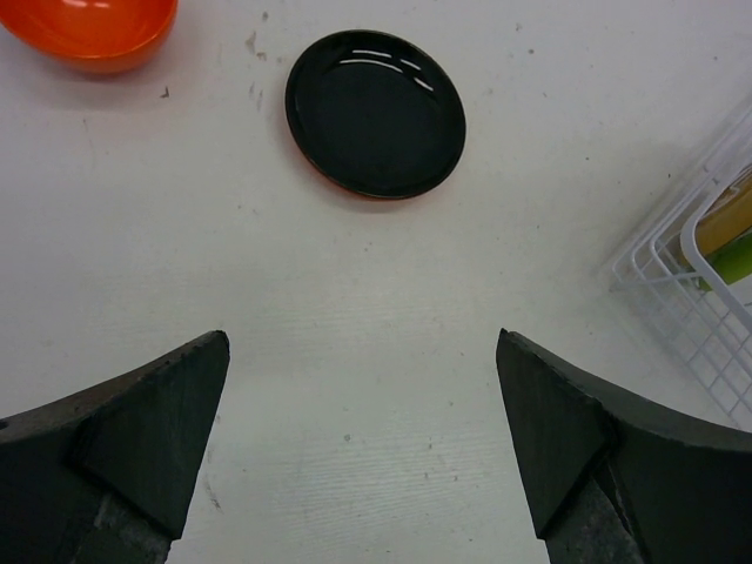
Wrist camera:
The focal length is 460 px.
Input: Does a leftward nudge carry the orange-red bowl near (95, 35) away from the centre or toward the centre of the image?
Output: away from the centre
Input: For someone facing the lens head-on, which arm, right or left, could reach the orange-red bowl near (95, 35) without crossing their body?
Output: right
